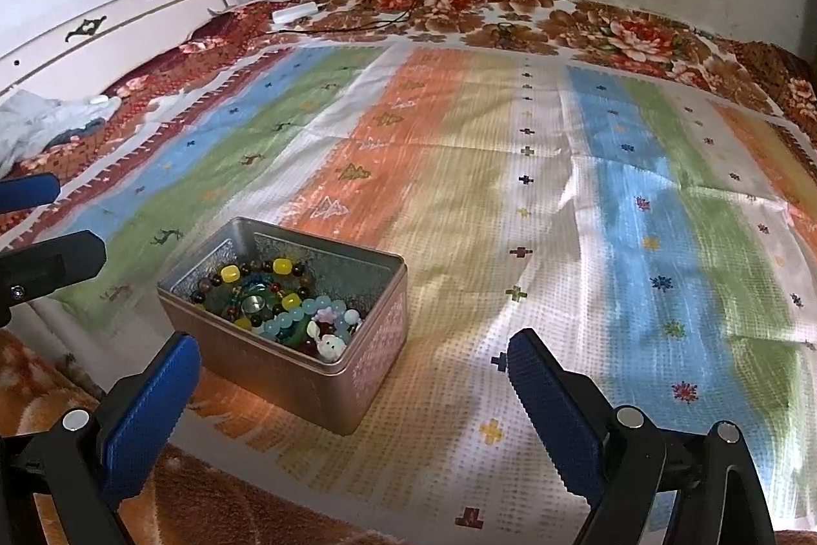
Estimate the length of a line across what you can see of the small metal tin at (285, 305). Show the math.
True span ≈ 11.4 cm
Endpoints: (243, 387), (321, 237)
Apparent span = √((321 − 243)² + (387 − 237)²) = 169 px
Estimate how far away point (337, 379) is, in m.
0.180
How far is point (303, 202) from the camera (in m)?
0.415
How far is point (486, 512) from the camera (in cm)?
15.8
